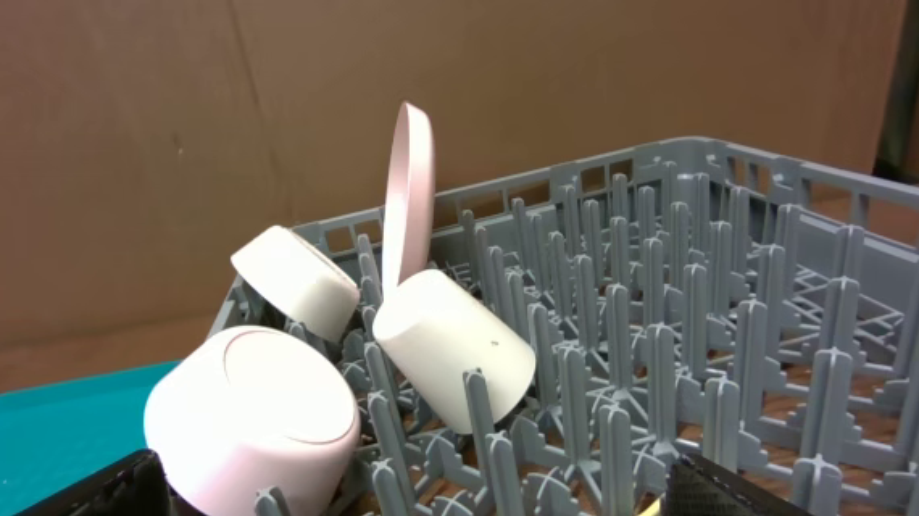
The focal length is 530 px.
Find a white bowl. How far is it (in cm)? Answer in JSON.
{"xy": [252, 410], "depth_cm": 25.1}
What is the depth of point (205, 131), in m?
0.561
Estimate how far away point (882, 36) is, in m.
0.521
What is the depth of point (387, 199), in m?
0.542
